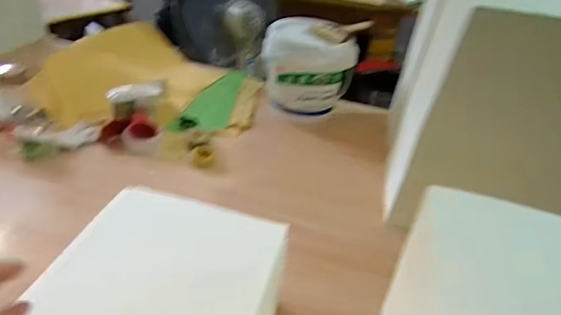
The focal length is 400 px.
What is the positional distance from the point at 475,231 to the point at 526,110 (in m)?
0.494

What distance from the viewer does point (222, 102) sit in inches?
49.55

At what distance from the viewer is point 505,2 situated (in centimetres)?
80.5

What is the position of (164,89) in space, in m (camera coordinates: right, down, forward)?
(-0.342, -0.201, 1.173)

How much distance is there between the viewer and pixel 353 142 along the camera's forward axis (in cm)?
119.6

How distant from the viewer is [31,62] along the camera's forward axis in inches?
49.34

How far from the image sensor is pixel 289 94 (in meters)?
1.155

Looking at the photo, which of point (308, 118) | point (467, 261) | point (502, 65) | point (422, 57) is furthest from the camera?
point (308, 118)

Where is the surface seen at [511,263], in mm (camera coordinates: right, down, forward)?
(292, 134, 500)

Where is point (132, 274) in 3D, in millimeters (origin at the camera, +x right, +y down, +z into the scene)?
(-192, 152, 515)

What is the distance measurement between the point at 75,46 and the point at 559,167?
1.262 m

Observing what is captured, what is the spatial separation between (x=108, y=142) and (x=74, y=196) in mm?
156

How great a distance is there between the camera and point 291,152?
1175 millimetres

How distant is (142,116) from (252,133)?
1.008 ft

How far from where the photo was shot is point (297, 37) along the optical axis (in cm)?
114.3

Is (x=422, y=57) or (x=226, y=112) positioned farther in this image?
(x=226, y=112)

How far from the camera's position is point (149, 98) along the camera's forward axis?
112.3 centimetres

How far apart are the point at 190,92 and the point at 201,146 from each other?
26.2 cm

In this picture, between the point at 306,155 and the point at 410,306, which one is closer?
the point at 410,306

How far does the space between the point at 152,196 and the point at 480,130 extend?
77.4 cm

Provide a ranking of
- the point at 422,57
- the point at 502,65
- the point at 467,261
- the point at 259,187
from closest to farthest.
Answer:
the point at 467,261 → the point at 502,65 → the point at 422,57 → the point at 259,187

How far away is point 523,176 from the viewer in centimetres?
91.3

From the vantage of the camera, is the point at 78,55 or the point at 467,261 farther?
the point at 78,55
